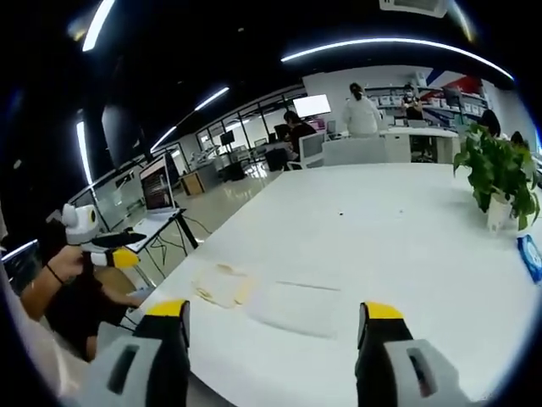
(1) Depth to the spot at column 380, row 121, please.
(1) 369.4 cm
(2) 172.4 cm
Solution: (2) 172.4 cm
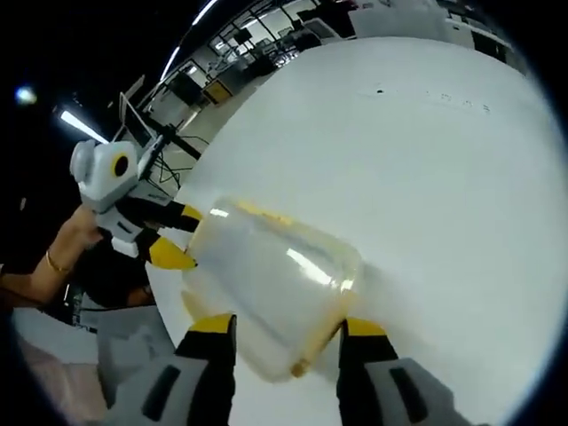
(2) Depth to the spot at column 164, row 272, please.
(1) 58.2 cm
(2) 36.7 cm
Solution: (2) 36.7 cm
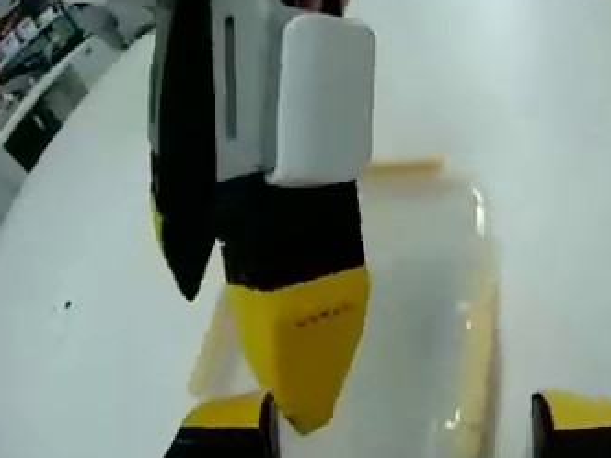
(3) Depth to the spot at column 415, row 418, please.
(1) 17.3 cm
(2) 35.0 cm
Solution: (1) 17.3 cm
